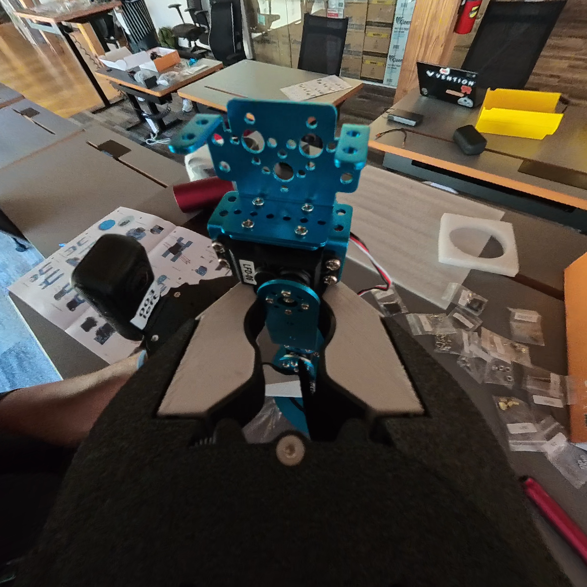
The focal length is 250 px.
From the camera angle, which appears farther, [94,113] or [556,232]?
[94,113]

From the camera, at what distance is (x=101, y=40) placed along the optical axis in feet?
8.995

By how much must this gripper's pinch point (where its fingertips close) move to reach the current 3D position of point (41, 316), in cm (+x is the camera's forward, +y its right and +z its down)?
(29.5, -45.7, 5.8)

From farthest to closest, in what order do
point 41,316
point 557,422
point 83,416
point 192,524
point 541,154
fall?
1. point 541,154
2. point 41,316
3. point 557,422
4. point 83,416
5. point 192,524

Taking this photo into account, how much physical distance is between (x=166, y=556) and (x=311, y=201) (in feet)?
0.333

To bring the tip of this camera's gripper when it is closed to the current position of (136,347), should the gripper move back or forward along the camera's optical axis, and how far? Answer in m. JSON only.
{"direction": "forward", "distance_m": 0.251}

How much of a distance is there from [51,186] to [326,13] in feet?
13.793

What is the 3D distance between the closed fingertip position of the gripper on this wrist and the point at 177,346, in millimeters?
87

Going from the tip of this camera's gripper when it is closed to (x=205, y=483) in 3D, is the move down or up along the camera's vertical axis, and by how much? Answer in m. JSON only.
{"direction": "down", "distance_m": 0.051}

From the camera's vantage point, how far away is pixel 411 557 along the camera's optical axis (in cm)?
3.9

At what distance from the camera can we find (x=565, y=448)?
28.6 cm

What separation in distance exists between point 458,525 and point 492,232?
0.562 metres

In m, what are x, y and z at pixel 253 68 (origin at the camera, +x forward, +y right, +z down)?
(2.065, -0.332, -1.890)

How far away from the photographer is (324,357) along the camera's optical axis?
3.06 inches

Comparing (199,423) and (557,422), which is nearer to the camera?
(199,423)

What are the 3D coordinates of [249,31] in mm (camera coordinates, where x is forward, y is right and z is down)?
(4151, -745, -4424)

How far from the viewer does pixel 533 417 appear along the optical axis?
0.304m

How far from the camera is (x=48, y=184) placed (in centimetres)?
131.8

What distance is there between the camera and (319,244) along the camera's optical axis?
0.088 metres

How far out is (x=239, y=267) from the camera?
10.5 centimetres

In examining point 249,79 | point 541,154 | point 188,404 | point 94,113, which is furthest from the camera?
point 94,113

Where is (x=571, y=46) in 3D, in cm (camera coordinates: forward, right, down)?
(368.2, 415.3, -368.7)

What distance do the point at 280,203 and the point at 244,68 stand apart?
2.733 metres

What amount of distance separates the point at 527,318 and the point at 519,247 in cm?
15.6

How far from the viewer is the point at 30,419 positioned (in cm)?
26.5

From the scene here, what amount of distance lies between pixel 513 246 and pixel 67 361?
776 millimetres

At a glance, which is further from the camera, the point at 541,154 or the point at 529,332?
the point at 541,154
